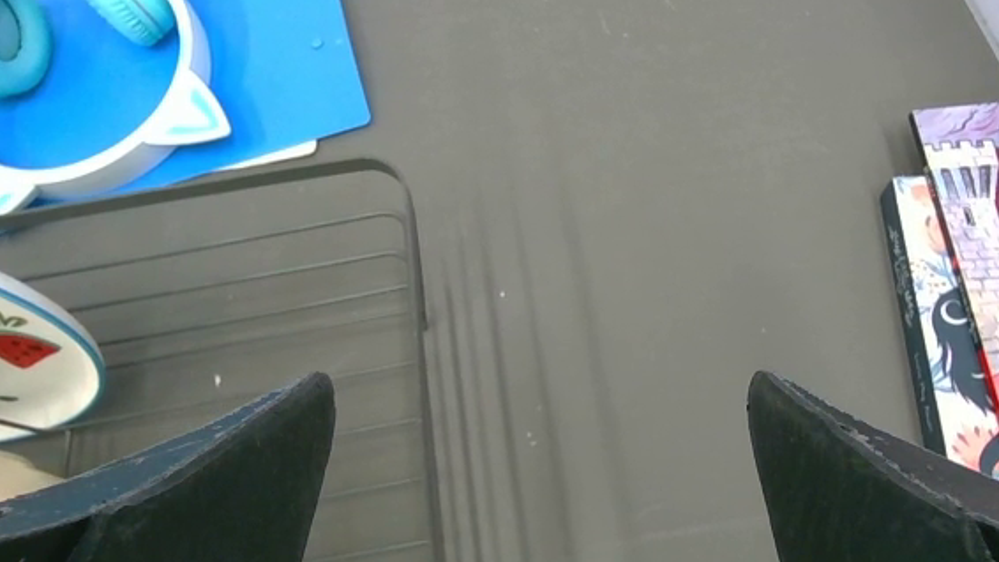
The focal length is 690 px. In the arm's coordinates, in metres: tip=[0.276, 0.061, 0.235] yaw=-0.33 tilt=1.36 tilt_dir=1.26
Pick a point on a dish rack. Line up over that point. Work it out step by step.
Dish rack: at (226, 287)
Spot straight below the gripper: (579, 538)
Offset right in the picture ≈ -0.209 m
Offset up in the picture ≈ 0.144 m
Picture right, in the arm's axes = (cos(yaw), sin(yaw)) = (cos(-0.33), sin(-0.33)) = (0.946, -0.324)
Picture up, in the arm's axes = (-sin(yaw), cos(yaw)) = (0.324, 0.946)
Move = offset right × picture right + offset up × picture up = -0.209 × (0.946, -0.324) + 0.144 × (0.324, 0.946) = (-0.151, 0.204) m
Target = tip + move = (0.276, 0.061) + (-0.151, 0.204) = (0.125, 0.265) m
Distance to move = √((-0.151)² + 0.204²) = 0.254 m
Lined up already (within 0.02 m)? 0.254 ≥ 0.02, so no
